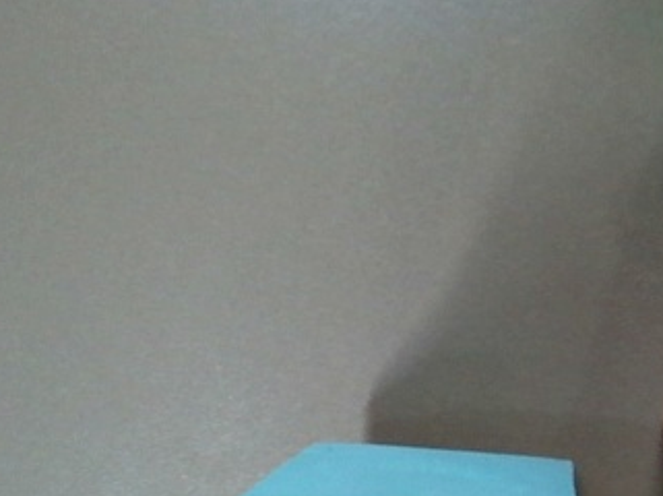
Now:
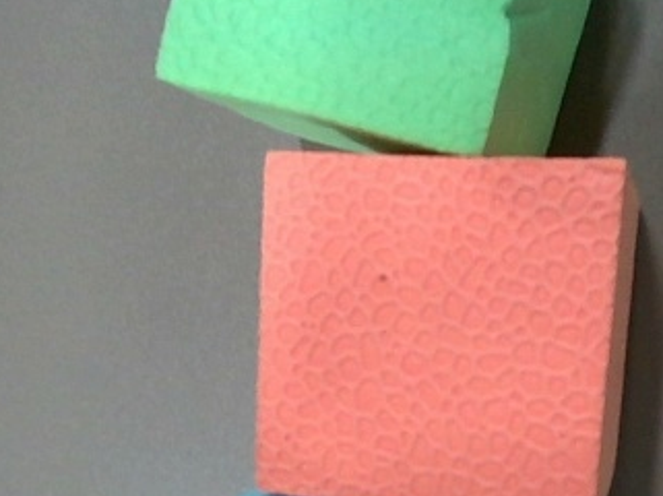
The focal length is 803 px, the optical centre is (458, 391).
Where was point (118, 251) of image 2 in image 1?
[455, 168]
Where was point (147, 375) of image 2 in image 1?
[452, 302]
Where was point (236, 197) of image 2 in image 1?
[596, 140]
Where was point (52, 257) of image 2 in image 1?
[381, 159]
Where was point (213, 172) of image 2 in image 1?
[579, 109]
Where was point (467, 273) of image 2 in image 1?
out of view
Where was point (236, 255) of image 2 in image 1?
[580, 200]
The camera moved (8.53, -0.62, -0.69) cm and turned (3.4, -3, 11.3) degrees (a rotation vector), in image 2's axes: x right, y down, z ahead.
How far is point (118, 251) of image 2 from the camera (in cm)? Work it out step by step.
Match in image 1: (455, 168)
Lens distortion: small
Without the rotation = (455, 168) rotated by (-3.4, 3, -11.3) degrees = (458, 219)
Shift in x = 458 - 118 = 340 px
Pixels from centre = 458 - 458 = 0 px
Depth = (focal length * move right - pixels from centre * move ahead) / shift = (803 * 8.53 - 0 * (-0.69)) / 340 = (6849.59 - 0) / 340 = 6849.59 / 340 = 20.1 cm
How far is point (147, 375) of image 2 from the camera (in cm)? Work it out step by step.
Match in image 1: (452, 302)
Lens distortion: small
Without the rotation = (452, 302) rotated by (-3.4, 3, -11.3) degrees = (481, 348)
Shift in x = 481 - 147 = 334 px
Pixels from centre = 481 - 458 = 23 px
Depth = (focal length * move right - pixels from centre * move ahead) / shift = (803 * 8.53 - 23 * (-0.69)) / 334 = (6849.59 - (-15.87)) / 334 = 6865.46 / 334 = 20.6 cm
